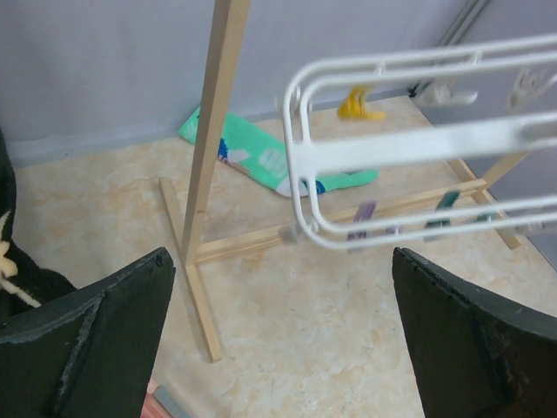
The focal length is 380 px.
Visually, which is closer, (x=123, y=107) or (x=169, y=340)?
(x=169, y=340)

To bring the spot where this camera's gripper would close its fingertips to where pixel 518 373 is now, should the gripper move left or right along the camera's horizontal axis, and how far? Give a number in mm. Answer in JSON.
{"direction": "right", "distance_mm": 44}

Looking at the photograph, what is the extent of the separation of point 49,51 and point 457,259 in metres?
0.693

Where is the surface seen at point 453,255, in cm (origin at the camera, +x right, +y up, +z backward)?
(31.0, -8.2, -66.1)

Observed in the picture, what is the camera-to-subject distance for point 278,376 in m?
0.474

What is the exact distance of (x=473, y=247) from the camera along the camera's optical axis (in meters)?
0.684

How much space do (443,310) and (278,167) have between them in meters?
0.542

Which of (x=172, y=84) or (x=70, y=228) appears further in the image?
(x=172, y=84)

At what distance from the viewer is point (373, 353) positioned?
52.4cm

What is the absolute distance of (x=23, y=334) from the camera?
0.067 meters

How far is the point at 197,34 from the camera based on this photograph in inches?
21.50

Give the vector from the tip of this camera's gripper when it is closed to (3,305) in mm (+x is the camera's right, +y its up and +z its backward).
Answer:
(-233, -61, -165)

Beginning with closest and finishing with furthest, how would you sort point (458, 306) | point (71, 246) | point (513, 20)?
point (458, 306), point (71, 246), point (513, 20)

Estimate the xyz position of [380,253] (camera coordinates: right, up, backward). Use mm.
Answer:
(168, -74, -619)

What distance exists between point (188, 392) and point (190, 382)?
0.010 metres

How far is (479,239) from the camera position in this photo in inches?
27.56

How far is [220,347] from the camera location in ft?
1.555

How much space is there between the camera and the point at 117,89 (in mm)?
559

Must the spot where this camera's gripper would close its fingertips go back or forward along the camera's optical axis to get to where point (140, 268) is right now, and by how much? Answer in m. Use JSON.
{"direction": "back", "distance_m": 0.031}

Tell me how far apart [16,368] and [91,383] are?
28 millimetres

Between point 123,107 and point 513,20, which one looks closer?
point 123,107

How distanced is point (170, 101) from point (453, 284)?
60.1cm

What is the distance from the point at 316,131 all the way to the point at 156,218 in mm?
357

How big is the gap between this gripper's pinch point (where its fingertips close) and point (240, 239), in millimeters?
370

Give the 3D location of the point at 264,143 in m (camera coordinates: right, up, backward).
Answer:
(-0.024, 0.111, -0.637)

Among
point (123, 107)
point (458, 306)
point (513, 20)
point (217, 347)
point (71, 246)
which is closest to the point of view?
point (458, 306)

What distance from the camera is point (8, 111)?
19.86 inches
